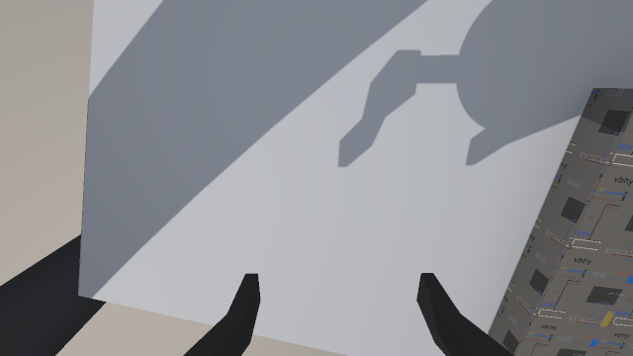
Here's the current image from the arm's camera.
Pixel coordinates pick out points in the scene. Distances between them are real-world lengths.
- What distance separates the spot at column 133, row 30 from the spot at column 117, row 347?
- About 136.3 centimeters, straight-line.
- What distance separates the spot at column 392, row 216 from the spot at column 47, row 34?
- About 103.0 centimeters, straight-line.
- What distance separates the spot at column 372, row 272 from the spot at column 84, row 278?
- About 22.3 centimeters, straight-line.
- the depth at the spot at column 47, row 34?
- About 75.5 centimeters from the camera.
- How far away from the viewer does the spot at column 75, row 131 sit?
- It's roughly 83.6 centimeters from the lens.
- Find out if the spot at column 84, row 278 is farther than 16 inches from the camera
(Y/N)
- N.
